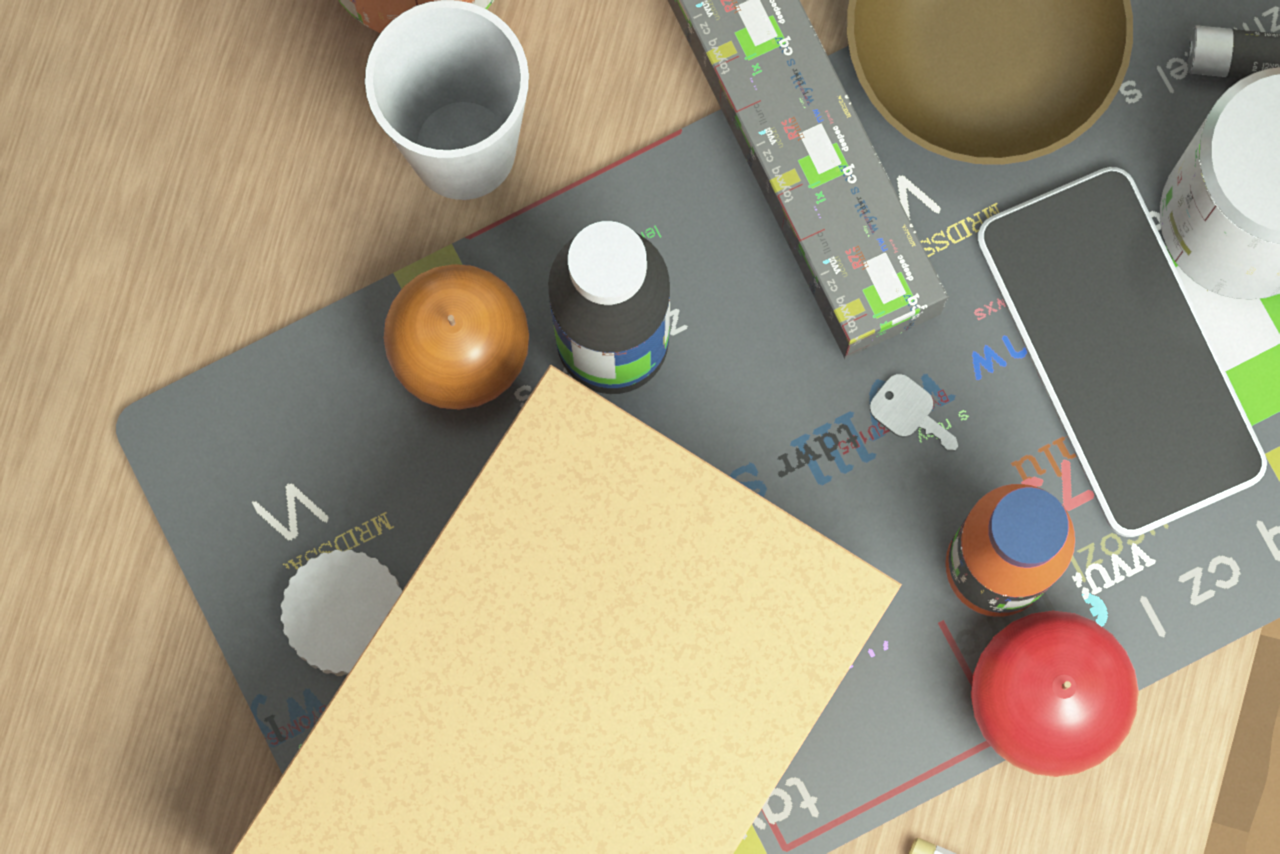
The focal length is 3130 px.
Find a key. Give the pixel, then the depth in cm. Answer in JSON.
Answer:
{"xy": [908, 411], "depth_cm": 134.4}

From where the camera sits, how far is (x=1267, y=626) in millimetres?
2005

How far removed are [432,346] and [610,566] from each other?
12.6cm

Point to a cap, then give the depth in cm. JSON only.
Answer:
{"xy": [337, 608], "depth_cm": 131.9}

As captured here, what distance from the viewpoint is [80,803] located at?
1.323m

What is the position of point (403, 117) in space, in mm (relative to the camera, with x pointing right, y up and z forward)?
(-101, 132, 1333)

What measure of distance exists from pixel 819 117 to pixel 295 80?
9.19 inches

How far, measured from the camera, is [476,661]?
1.241m

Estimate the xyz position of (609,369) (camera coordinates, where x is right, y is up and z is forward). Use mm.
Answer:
(-13, 24, 1294)

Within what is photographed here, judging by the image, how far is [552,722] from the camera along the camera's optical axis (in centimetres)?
123.6

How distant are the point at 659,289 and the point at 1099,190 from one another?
0.230m

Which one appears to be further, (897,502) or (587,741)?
(897,502)

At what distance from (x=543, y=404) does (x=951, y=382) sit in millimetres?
196

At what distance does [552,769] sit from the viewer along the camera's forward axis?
1233 mm

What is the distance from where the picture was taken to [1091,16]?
1.363 m

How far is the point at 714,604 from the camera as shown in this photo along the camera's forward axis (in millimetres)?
1244

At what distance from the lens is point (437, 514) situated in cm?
134.1

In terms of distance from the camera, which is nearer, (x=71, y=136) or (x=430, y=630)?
(x=430, y=630)
